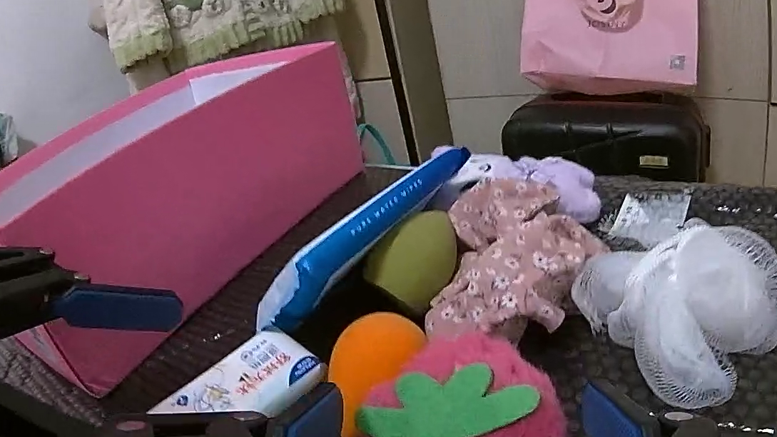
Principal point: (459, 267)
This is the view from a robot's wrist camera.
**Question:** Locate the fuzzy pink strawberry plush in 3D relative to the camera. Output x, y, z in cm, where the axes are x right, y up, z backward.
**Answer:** (0.3, -4.3, -15.6)

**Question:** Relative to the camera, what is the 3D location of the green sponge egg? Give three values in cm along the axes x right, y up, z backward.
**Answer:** (-2.2, 0.5, -24.2)

